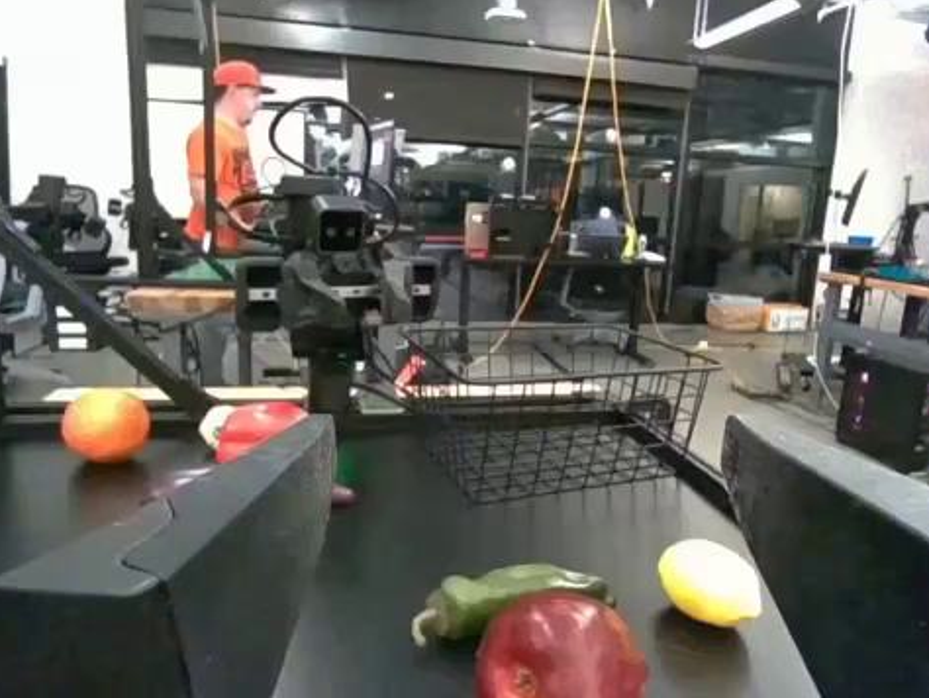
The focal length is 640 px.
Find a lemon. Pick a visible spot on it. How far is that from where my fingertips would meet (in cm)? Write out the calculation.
Where the fingertips would meet: pixel (548, 453), depth ≈ 10.9 cm
Lemon: pixel (708, 573), depth ≈ 41.1 cm
Ahead = object depth − fingertip depth = 41.1 − 10.9 = 30.2 cm
Right of the fingertips ≈ 13.3 cm
Down from the fingertips ≈ 12.9 cm
Total distance = √(ahead² + right² + down²) = √(30.2² + 13.3² + 12.9²) = 35.4 cm
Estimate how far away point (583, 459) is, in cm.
70.2
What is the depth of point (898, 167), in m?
4.706
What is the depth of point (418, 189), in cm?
446.5
